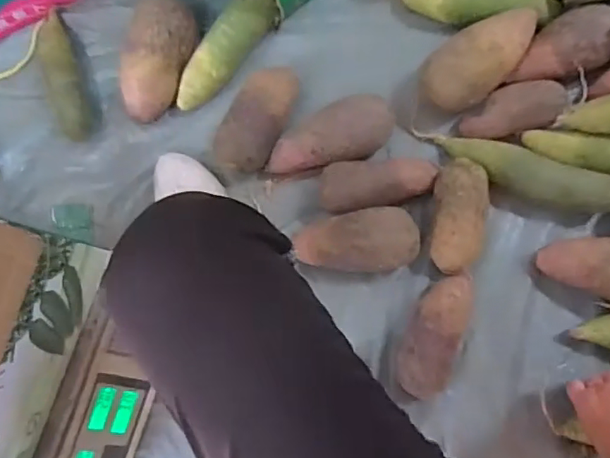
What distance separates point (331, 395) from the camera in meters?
0.35

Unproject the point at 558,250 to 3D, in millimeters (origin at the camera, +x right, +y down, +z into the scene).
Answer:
(312, 30, 689)

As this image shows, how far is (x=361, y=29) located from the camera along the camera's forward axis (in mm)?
796

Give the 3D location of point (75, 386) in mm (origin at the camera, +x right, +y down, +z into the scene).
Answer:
(-286, 197, 641)

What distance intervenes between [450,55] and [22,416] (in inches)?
25.62

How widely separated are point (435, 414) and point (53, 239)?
495 mm

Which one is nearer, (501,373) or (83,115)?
(501,373)

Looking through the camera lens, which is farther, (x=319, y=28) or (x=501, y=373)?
(x=319, y=28)

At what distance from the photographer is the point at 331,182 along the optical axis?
690mm

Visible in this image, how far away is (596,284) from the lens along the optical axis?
656 millimetres

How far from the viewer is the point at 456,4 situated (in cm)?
73.6

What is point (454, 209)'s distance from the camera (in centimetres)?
67.0

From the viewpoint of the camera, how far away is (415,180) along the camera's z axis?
2.305ft

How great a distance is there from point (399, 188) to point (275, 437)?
0.44 m

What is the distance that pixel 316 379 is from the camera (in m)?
0.35

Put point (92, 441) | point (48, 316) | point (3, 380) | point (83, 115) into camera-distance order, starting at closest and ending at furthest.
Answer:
1. point (3, 380)
2. point (48, 316)
3. point (92, 441)
4. point (83, 115)

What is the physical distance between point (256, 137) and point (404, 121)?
20.4 centimetres

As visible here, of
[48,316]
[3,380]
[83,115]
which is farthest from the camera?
[83,115]

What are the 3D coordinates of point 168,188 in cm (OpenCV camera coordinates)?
(-18.6, -5.2, 72.2)

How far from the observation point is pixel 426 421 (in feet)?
2.22

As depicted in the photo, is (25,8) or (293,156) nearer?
(293,156)

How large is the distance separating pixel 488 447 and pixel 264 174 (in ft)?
1.52

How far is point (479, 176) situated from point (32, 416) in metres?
0.59
